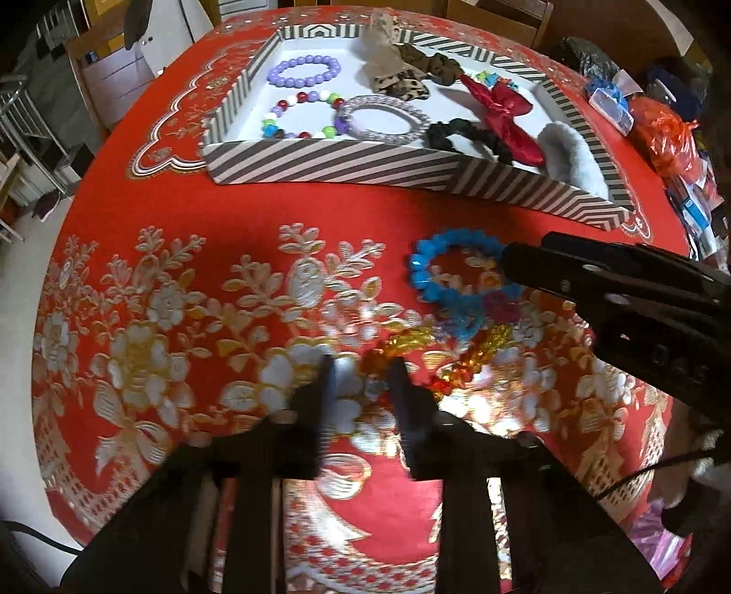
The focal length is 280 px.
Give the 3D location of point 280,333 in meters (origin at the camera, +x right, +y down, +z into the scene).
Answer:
(-0.040, 0.017, 0.132)

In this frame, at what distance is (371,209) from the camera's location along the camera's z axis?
15.9 centimetres

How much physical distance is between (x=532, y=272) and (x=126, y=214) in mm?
256

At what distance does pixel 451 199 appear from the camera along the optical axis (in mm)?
167

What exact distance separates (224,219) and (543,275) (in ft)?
0.559

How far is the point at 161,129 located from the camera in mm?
175

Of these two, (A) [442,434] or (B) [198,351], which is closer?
(A) [442,434]

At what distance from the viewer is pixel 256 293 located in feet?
0.451

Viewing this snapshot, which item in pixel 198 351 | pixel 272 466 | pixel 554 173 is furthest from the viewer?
pixel 554 173

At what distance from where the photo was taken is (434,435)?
77mm

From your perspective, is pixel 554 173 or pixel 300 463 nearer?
pixel 300 463

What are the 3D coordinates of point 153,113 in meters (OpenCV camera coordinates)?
(-0.218, -0.194, 0.184)

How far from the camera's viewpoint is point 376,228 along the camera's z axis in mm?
155

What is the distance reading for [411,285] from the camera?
146 millimetres

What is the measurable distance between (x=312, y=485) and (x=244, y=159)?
0.572 ft

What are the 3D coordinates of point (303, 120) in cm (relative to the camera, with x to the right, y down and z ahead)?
(-4.4, -13.2, 17.7)

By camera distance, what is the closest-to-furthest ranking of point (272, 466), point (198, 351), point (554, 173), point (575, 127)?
point (272, 466), point (198, 351), point (554, 173), point (575, 127)

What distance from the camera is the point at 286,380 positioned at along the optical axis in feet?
0.413

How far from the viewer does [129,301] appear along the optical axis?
0.420ft

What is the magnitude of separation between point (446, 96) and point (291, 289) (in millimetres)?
229

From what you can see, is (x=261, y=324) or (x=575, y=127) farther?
(x=575, y=127)

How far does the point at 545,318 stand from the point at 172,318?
0.718ft

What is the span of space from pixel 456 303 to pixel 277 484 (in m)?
0.118
